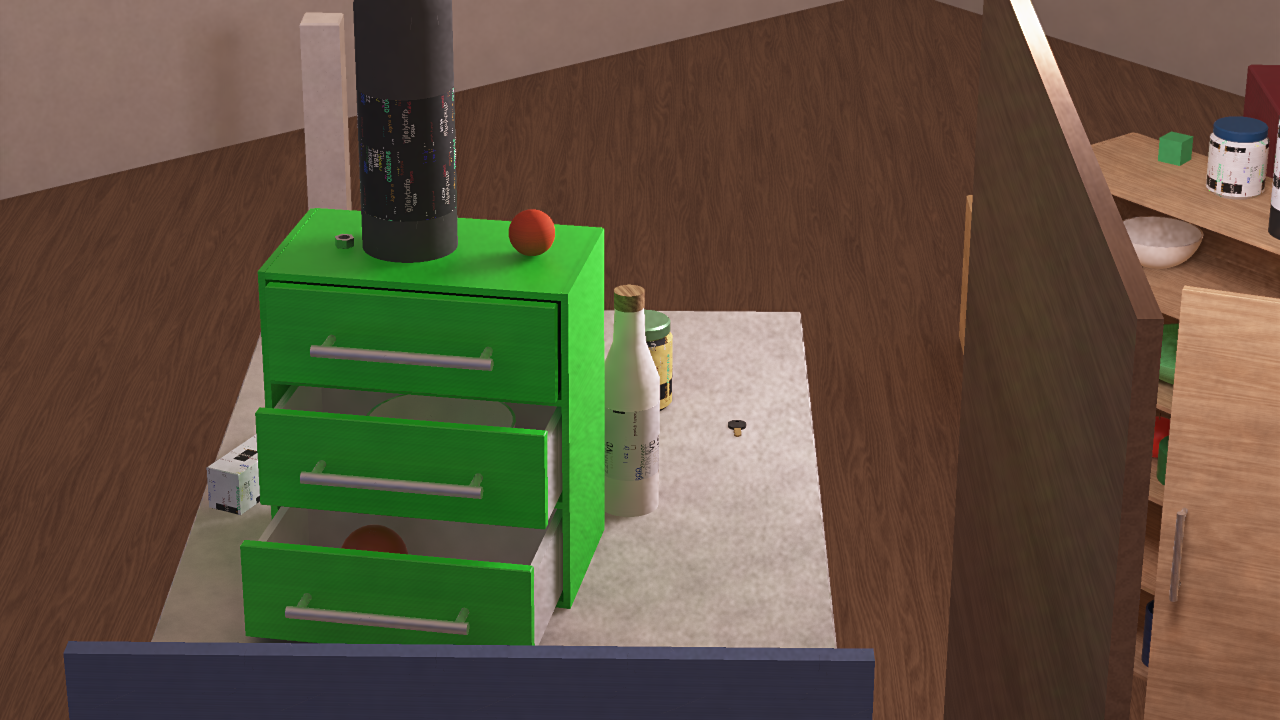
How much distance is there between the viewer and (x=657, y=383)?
2693mm

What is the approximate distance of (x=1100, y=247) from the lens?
2232 mm

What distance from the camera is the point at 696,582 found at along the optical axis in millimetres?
2605

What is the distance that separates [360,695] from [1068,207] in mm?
755

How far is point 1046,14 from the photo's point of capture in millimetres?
6927

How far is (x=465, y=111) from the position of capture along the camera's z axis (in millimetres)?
6370

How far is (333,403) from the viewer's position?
2641 mm

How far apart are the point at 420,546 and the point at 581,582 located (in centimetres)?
15.8

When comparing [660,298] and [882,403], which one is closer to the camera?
[882,403]

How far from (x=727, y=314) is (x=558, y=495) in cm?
73.4

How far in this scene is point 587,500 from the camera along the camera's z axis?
2601 millimetres

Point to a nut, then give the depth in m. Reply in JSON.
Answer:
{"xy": [344, 241], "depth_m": 2.526}

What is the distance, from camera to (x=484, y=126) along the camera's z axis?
20.578 ft

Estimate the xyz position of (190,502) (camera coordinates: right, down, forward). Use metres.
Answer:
(-0.739, 0.234, 4.513)

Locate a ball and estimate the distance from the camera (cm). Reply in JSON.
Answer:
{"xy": [531, 232], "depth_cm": 248.8}

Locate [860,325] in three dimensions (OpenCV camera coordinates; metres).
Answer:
(0.418, -0.065, 5.209)

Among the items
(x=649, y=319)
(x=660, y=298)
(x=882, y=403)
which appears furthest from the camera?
(x=660, y=298)

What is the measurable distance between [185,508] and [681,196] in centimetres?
170.1

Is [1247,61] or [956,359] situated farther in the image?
[1247,61]
